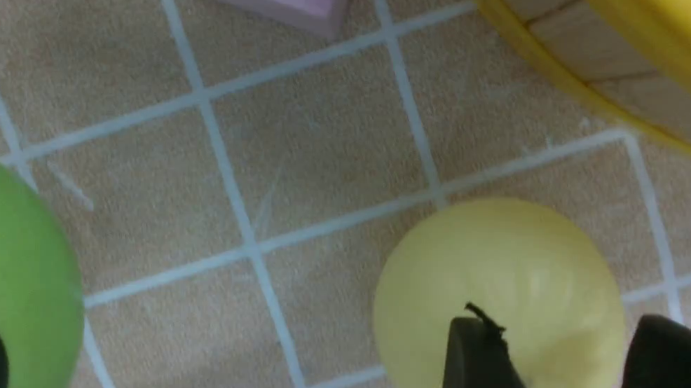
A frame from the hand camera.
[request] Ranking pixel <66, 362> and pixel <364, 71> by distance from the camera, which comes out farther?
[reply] Pixel <364, 71>.
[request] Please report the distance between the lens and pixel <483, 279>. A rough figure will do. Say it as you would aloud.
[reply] Thirteen centimetres.
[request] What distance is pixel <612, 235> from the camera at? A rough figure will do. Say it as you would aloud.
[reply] Sixteen centimetres.
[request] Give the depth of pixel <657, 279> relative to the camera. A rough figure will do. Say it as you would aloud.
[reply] Sixteen centimetres.
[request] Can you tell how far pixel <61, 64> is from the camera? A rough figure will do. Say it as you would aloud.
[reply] Fifteen centimetres.
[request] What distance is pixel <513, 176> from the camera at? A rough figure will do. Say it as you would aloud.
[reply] Sixteen centimetres.
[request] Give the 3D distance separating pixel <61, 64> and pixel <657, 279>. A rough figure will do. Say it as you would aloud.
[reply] Sixteen centimetres.
